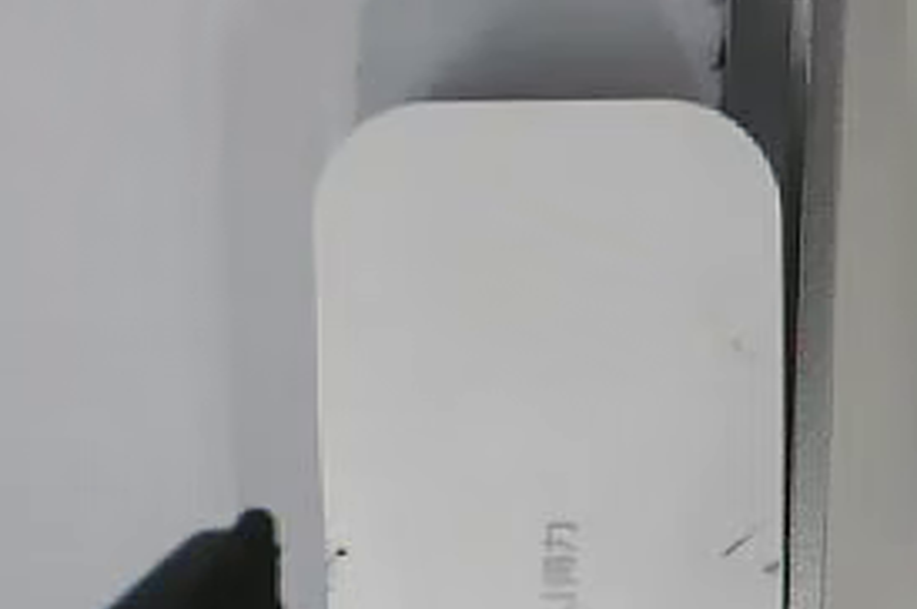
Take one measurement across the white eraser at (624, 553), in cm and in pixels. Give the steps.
True span ≈ 6.5 cm
Edge pixels: (334, 559), (782, 551)
Span in the image = sqrt((782 - 334)^2 + (559 - 551)^2) = 448 px
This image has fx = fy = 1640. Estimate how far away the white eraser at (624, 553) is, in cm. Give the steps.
Depth = focal length * true span / span in the image = 1640 * 6.5 / 448 = 23.8 cm
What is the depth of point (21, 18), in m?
0.231
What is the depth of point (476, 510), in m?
0.236
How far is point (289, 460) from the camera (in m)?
0.249
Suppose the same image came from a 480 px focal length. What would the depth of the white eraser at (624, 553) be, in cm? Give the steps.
Depth = focal length * true span / span in the image = 480 * 6.5 / 448 = 7.0 cm
